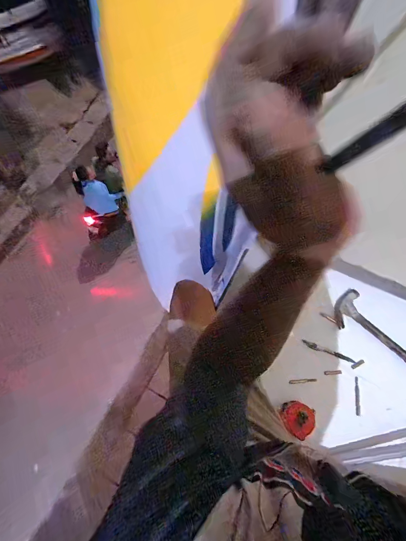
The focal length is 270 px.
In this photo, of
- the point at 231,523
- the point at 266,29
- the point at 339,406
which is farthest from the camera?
the point at 339,406

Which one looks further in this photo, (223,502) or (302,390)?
(302,390)

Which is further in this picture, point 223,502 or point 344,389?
point 344,389

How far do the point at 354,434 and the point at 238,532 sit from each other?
0.603 meters

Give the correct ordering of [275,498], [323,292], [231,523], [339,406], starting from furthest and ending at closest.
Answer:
[323,292] → [339,406] → [275,498] → [231,523]

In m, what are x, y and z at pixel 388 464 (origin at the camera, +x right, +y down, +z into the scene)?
(0.402, 0.422, 0.586)

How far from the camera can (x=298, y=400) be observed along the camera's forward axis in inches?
26.30

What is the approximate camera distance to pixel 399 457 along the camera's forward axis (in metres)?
0.589

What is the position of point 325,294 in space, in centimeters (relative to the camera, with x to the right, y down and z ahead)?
(33.8, 6.6, 74.5)

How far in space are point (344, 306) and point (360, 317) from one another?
0.048 meters

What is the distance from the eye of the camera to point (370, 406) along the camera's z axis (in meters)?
0.656

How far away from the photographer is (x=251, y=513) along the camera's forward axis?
192mm

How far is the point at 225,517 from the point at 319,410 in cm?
57.3

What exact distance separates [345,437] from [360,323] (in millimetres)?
278

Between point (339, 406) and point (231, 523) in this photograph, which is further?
point (339, 406)

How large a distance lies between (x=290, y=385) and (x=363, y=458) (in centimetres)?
20.7

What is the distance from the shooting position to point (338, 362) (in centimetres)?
69.8

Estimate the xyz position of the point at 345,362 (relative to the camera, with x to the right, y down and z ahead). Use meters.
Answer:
(0.368, 0.237, 0.697)

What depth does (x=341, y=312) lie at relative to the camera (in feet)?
2.369

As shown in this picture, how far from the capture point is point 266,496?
0.689 ft

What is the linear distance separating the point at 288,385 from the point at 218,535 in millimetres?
559

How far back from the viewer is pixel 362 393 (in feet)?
2.196

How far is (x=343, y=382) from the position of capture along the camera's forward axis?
681 millimetres
